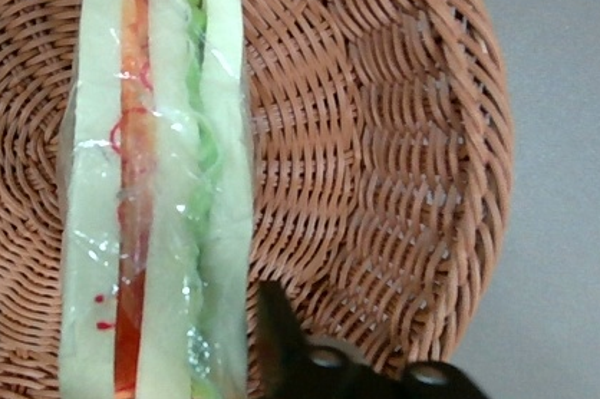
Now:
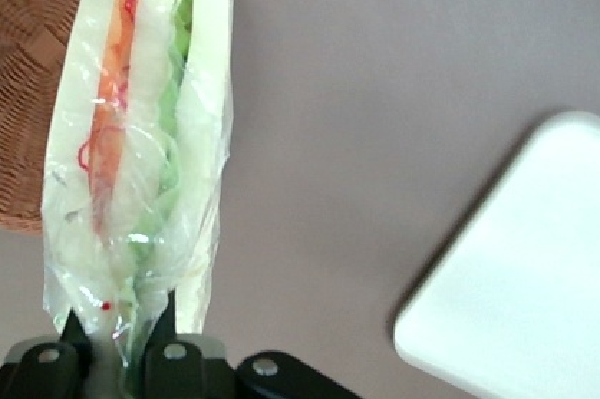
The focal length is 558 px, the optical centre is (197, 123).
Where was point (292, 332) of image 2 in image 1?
out of view
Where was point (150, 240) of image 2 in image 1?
moved
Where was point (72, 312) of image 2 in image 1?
on the gripper
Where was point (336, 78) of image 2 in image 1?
[575, 351]
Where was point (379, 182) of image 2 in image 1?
out of view
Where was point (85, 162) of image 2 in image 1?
moved
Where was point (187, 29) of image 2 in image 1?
moved
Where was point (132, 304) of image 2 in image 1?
moved
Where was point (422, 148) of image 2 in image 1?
out of view
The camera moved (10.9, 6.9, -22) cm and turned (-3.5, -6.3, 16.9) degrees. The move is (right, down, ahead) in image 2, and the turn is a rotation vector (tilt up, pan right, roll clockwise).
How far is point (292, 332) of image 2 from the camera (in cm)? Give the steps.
Match in image 1: out of view, so can't triangulate
Depth ≈ 53.6 cm
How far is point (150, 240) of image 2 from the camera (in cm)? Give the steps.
Match in image 1: it moved, so can't triangulate
Depth ≈ 12.9 cm
